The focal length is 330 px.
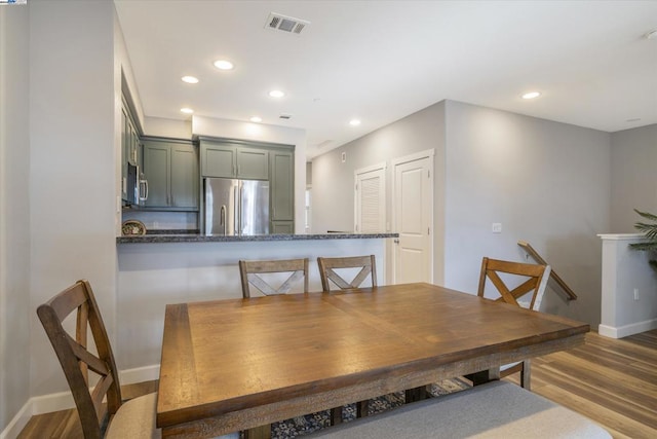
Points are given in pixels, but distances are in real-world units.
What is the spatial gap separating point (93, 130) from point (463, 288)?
3.84 m

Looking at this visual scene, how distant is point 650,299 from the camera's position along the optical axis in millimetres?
3961

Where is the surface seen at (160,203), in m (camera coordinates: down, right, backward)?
(-0.23, -2.33, -4.57)

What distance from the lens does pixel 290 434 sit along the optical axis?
1.96 metres

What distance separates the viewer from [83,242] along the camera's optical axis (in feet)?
6.96

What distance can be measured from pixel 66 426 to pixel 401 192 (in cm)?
401

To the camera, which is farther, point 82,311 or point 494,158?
point 494,158

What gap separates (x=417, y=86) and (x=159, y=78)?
8.59 feet

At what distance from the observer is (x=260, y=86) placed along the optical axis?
138 inches

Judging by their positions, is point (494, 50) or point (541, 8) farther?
point (494, 50)

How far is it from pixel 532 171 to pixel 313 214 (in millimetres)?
4430

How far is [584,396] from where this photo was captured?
2.36 m

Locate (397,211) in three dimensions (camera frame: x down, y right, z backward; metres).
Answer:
(-0.12, 0.99, -4.69)

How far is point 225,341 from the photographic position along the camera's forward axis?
119 cm

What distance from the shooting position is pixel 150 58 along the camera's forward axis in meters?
2.87

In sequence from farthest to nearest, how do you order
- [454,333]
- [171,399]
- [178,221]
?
[178,221] → [454,333] → [171,399]

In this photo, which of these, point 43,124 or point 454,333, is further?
point 43,124

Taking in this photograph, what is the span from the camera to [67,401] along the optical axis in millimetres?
2088

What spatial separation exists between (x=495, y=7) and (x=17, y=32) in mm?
2872

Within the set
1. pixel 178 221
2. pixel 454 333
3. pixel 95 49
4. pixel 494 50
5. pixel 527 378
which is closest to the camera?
pixel 454 333

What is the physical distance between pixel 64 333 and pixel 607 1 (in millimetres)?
3274

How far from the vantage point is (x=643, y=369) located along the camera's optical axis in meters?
2.82

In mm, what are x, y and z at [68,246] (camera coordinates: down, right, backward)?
(170, -1655, -2096)
